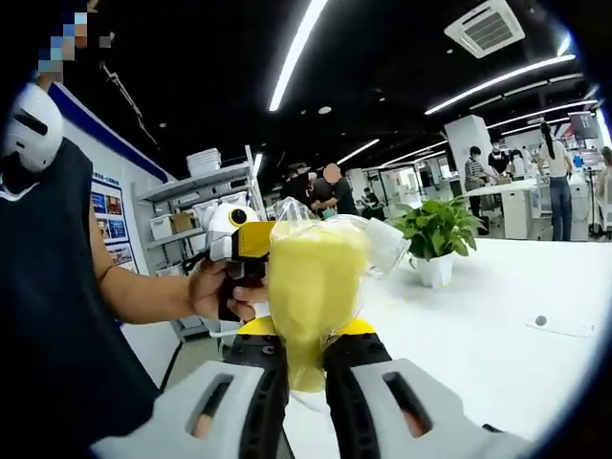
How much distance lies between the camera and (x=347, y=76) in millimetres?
2174

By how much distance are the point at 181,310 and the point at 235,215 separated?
177 mm

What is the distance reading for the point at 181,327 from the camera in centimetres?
198.5

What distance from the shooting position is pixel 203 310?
0.235 metres

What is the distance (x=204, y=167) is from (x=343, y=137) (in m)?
3.503

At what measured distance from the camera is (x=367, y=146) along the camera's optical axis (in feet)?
16.591

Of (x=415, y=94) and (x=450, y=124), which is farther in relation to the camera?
(x=450, y=124)

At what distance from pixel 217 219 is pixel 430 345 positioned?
0.528 m

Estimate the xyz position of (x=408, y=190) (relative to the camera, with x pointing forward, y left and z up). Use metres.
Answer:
(4.925, -2.739, 0.943)

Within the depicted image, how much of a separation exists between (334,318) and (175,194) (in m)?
2.749

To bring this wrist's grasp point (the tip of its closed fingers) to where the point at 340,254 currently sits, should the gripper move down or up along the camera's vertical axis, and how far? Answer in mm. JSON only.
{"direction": "up", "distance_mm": 43}

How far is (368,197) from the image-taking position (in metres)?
5.395

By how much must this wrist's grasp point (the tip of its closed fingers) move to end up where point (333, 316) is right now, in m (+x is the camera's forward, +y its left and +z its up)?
(-0.047, 0.000, 0.016)

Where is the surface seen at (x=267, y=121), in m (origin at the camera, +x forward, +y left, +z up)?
(3.093, 0.693, 1.781)

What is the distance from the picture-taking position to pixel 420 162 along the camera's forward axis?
5028 millimetres

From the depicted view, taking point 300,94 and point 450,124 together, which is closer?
point 300,94

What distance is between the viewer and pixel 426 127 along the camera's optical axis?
4306 mm

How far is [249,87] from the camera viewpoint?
80.99 inches

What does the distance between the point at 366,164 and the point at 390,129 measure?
153.9cm

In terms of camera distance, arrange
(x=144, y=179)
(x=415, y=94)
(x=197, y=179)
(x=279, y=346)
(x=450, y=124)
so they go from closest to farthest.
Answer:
(x=279, y=346), (x=197, y=179), (x=144, y=179), (x=415, y=94), (x=450, y=124)

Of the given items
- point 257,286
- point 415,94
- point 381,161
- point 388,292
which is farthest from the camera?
point 381,161

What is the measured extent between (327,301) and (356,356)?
27 millimetres

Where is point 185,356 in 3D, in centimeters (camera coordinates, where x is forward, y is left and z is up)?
(160.5, 137.2, -147.6)

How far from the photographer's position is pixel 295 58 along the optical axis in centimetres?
150.4

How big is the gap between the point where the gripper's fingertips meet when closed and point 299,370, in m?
0.053

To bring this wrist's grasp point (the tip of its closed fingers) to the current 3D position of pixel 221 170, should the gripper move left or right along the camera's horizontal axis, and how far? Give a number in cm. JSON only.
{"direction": "left", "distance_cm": 93.9}

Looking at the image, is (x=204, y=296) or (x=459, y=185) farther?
(x=459, y=185)
